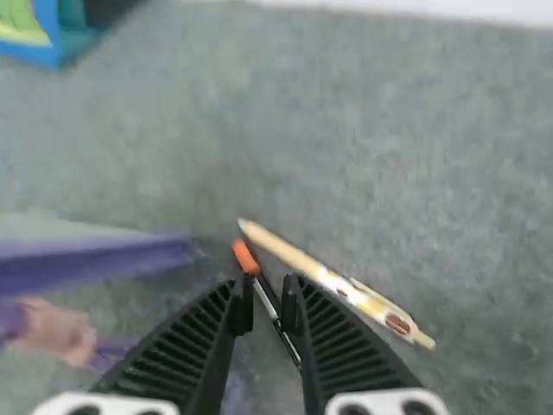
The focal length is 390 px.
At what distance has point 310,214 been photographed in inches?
10.75

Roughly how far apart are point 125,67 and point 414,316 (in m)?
0.356

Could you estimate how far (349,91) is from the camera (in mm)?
327

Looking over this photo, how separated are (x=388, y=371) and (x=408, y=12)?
0.368m

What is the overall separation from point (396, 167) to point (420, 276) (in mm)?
82

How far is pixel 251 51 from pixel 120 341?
0.278 meters

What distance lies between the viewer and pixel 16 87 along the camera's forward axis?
412 mm

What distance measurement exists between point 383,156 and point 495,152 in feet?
0.250

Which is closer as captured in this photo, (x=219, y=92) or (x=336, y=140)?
(x=336, y=140)

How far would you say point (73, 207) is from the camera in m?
0.311

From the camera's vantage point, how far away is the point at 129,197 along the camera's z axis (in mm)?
308

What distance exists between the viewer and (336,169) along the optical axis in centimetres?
28.8

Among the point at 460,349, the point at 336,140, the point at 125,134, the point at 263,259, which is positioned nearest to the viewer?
the point at 460,349

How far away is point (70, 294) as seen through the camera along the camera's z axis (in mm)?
273

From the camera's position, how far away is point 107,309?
0.860 feet

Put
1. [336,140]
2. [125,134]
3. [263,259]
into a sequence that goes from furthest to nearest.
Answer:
1. [125,134]
2. [336,140]
3. [263,259]

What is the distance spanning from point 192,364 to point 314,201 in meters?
0.198

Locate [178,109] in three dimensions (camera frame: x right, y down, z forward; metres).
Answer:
(-0.095, -0.089, 0.351)

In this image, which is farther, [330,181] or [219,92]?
[219,92]

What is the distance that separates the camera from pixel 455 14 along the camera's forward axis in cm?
35.2

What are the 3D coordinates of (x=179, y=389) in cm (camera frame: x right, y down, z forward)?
(-2.1, 3.7, 7.9)

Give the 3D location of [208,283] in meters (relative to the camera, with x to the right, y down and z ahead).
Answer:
(-0.051, 0.050, 0.260)
